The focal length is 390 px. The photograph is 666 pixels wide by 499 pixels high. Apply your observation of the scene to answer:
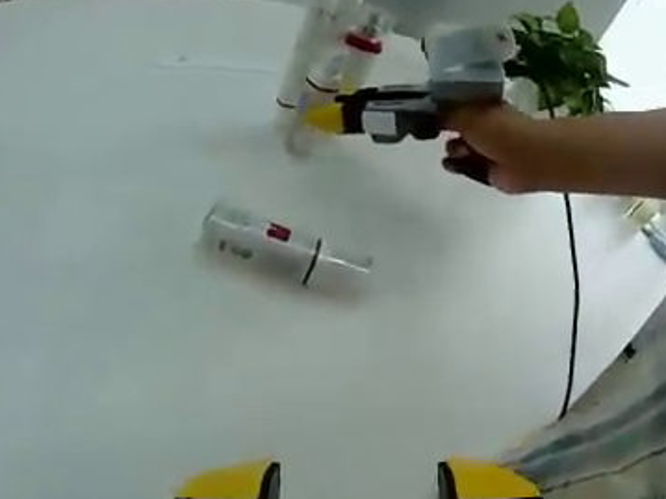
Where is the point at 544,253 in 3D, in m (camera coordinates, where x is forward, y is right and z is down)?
(0.467, 0.279, 0.000)

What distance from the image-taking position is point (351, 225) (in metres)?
0.353

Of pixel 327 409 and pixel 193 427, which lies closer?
pixel 193 427

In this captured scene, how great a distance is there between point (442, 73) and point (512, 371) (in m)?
0.255

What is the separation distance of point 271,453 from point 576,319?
370 mm

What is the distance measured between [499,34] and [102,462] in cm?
38.3

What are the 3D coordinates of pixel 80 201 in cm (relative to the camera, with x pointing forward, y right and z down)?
(26.2, -19.9, -4.2)

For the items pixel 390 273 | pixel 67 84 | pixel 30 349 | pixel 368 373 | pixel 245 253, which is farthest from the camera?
pixel 67 84

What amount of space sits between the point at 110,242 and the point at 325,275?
0.519ft

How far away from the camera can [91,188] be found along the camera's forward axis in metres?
0.275

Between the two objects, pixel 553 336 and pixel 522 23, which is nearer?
pixel 553 336

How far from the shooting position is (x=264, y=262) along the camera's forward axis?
0.276 metres

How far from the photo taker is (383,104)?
32.6 cm

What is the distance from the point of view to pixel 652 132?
0.722 ft

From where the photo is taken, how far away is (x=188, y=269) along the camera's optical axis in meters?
0.257

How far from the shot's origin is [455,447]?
228 mm

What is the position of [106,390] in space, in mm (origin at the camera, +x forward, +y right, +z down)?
(180, -126, 74)

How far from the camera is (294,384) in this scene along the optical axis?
0.226 meters

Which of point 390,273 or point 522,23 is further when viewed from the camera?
point 522,23

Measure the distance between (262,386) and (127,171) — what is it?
0.219m

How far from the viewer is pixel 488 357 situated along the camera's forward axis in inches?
11.74

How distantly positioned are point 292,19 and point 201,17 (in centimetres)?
26.5

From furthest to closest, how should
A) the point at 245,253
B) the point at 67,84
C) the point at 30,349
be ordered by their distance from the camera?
the point at 67,84, the point at 245,253, the point at 30,349
